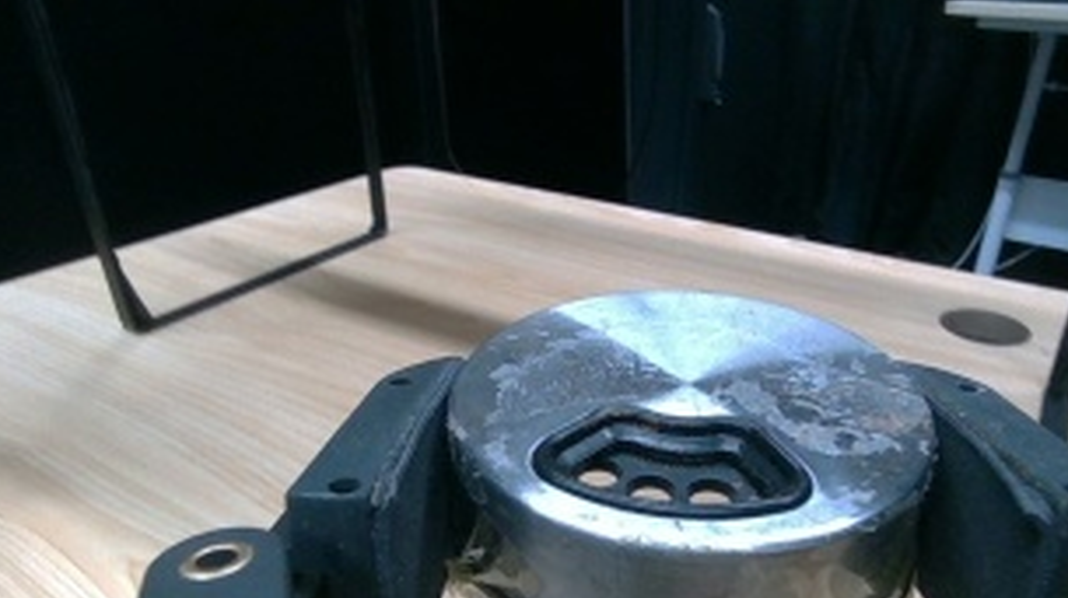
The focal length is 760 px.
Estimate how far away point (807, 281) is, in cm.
49.7
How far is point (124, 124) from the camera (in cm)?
117.0
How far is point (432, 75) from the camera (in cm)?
152.8
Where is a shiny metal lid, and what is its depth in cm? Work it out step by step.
Location: (695, 435)
Endpoints: (456, 459), (920, 495)
Apparent size = √((920 − 456)² + (495 − 459)²) = 465 px
Actual size ≈ 4.6 cm
Distance from the camera = focal length × actual size ÷ apparent size = 760 × 4.6 ÷ 465 = 7.5 cm
